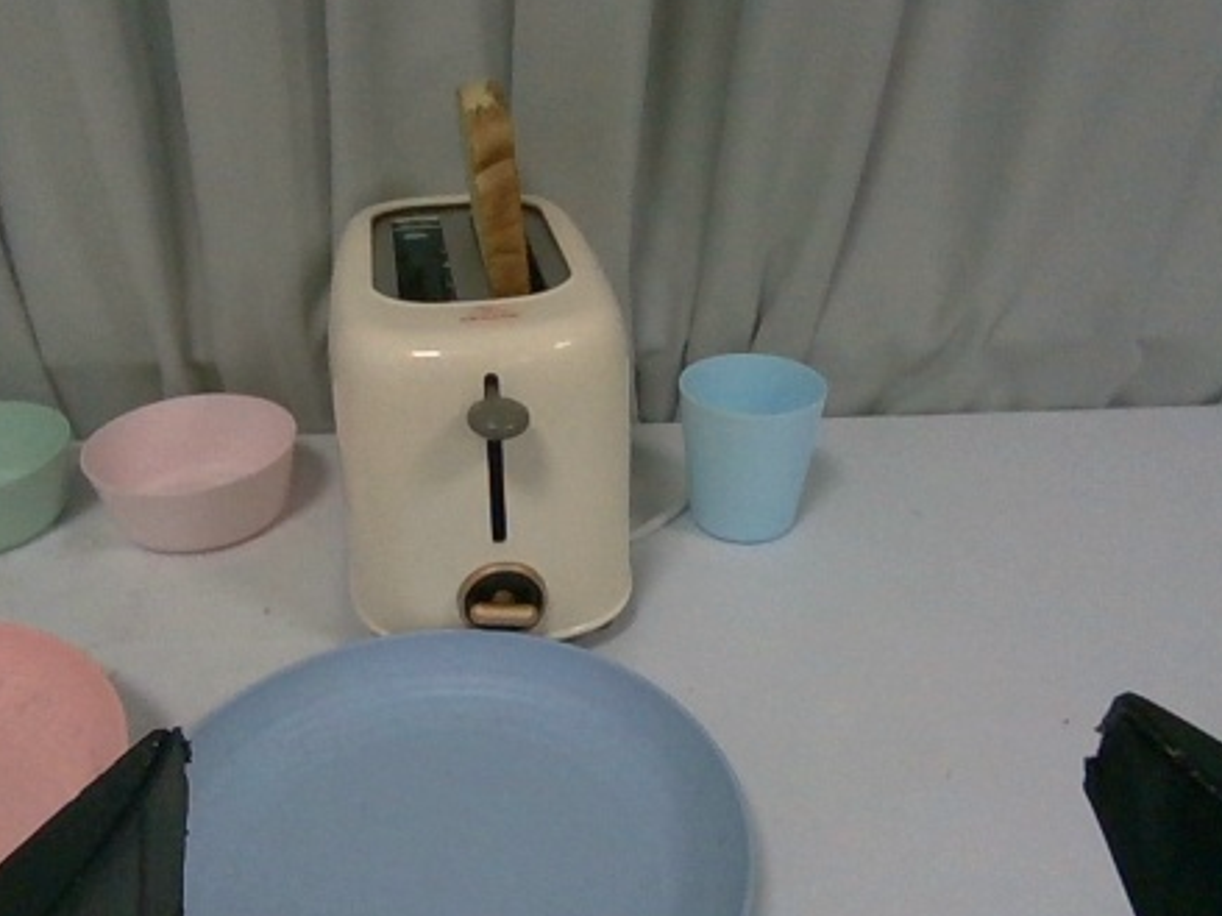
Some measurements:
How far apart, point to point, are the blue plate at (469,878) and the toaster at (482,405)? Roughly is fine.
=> Around 18 centimetres, point to point.
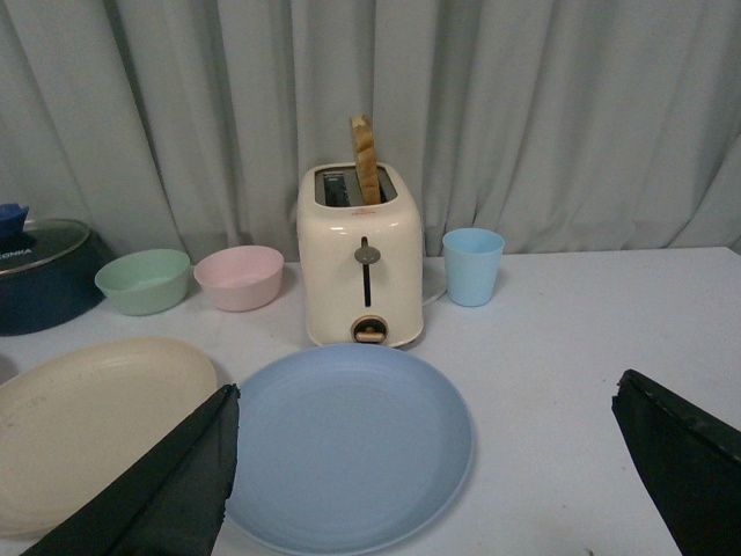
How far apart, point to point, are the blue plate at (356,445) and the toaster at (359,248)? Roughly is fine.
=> Around 18 centimetres, point to point.
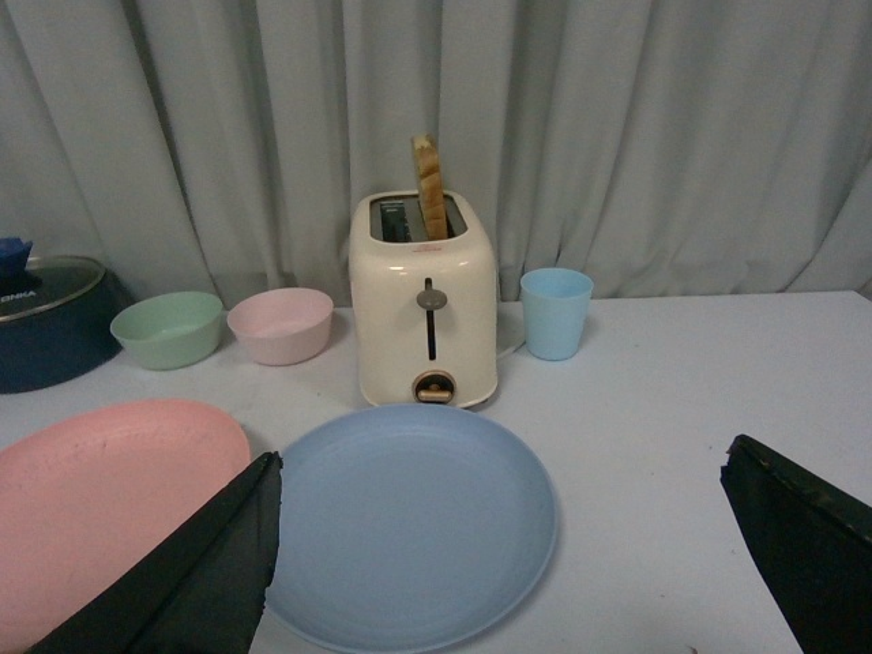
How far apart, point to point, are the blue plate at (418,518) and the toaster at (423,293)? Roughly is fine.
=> Around 17 centimetres, point to point.
